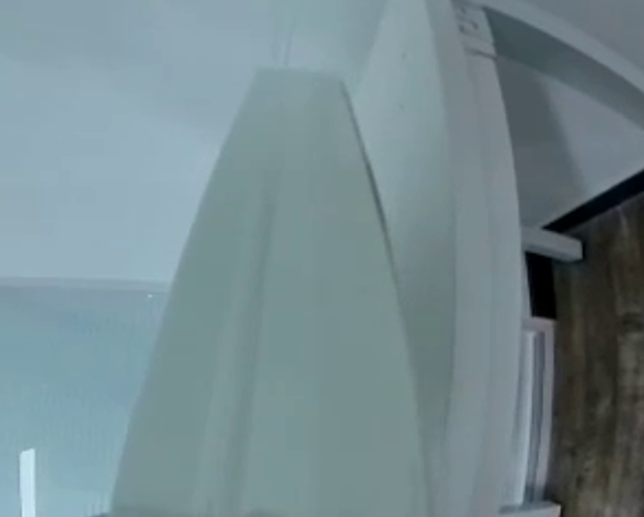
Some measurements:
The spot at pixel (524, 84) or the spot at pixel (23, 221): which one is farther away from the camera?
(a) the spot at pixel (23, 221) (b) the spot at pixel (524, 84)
a

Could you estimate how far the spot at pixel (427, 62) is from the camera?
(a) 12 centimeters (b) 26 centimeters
b

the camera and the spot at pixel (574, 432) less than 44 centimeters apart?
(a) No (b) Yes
a

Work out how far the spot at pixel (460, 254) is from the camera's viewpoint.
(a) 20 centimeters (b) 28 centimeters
a

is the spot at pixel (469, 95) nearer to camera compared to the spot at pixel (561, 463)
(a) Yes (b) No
a

